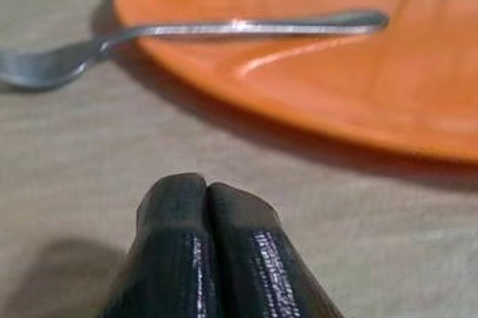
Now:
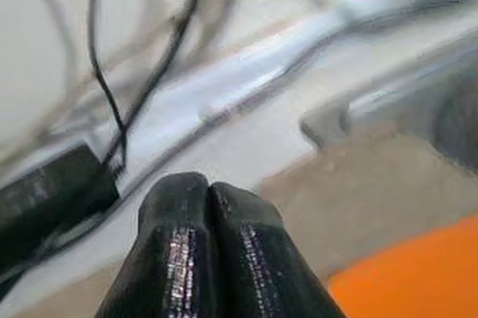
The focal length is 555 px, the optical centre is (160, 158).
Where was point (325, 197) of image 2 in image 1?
out of view
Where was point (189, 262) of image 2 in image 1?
on the gripper
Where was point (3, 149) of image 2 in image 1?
out of view
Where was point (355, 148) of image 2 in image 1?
out of view
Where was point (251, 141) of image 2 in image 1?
out of view
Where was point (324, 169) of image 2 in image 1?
out of view
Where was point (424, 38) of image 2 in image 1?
out of view
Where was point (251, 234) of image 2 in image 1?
on the gripper
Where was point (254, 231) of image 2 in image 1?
on the gripper
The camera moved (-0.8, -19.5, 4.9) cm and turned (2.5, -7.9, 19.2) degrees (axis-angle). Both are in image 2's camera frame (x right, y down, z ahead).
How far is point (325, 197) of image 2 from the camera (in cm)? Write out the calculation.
Match in image 1: out of view, so can't triangulate
Estimated depth ~ 32.1 cm
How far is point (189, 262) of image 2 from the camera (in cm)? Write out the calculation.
Match in image 1: it moves with the camera, so can't triangulate
Estimated depth ~ 6.9 cm
